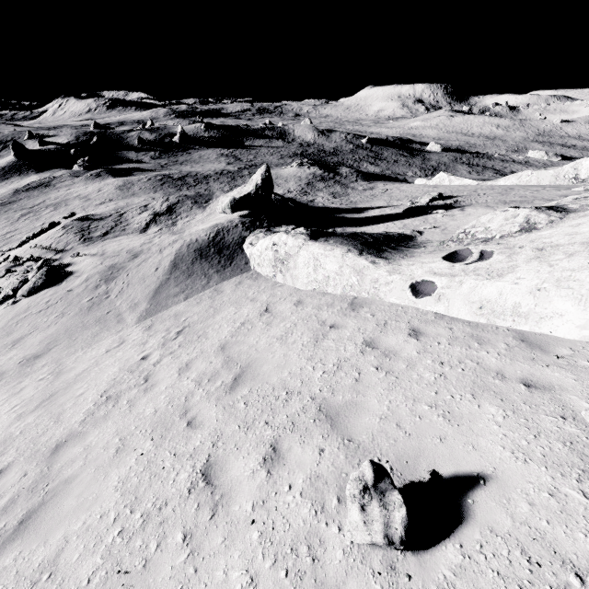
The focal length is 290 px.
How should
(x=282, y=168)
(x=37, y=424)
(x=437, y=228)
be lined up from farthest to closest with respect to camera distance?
1. (x=282, y=168)
2. (x=437, y=228)
3. (x=37, y=424)

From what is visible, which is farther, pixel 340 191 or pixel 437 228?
pixel 340 191

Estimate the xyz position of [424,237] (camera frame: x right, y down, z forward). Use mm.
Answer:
(6460, -2808, 14609)

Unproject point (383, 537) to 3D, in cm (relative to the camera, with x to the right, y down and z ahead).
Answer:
(92, 251, 305)

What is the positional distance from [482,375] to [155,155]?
8826 cm

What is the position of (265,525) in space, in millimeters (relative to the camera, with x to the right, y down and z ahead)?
(-370, 2943, 3760)

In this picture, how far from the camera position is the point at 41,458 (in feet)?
20.3

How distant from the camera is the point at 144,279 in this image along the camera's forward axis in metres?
14.4

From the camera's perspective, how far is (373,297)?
9.11 metres

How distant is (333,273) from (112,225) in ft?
74.6

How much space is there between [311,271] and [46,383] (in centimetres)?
944

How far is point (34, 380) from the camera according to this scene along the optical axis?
980 cm

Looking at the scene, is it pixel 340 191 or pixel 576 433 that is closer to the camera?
pixel 576 433

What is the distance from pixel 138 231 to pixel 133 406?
68.4ft

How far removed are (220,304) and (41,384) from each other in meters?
6.13

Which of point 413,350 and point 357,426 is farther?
point 413,350

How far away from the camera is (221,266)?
1495 centimetres

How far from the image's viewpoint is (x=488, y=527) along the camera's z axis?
3090 millimetres

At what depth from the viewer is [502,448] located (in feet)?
12.5

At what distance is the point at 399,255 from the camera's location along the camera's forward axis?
1031 centimetres

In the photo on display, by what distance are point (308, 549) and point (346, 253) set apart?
27.9 ft

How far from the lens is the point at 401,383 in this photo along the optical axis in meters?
5.43

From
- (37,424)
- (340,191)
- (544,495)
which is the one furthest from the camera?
(340,191)
